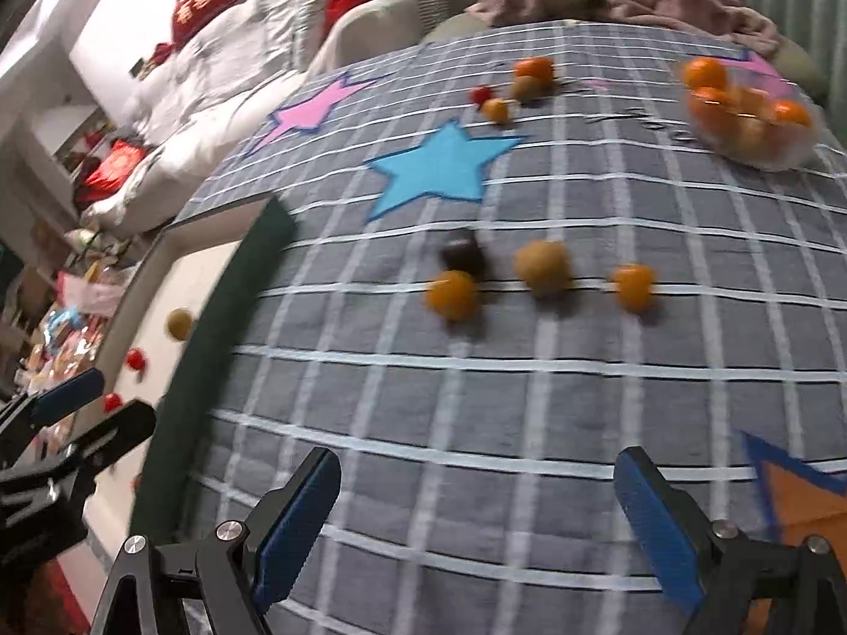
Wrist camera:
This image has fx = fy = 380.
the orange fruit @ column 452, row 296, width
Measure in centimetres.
2.3 cm.
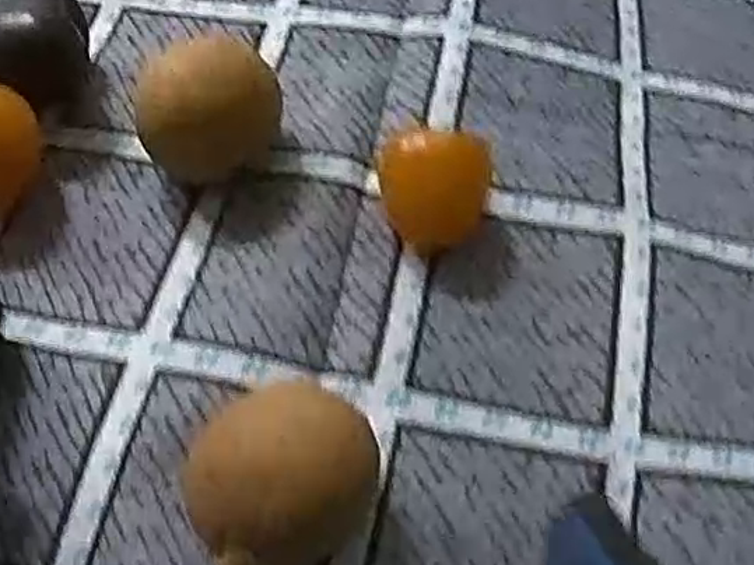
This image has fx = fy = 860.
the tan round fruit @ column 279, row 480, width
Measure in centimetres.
2.7 cm.
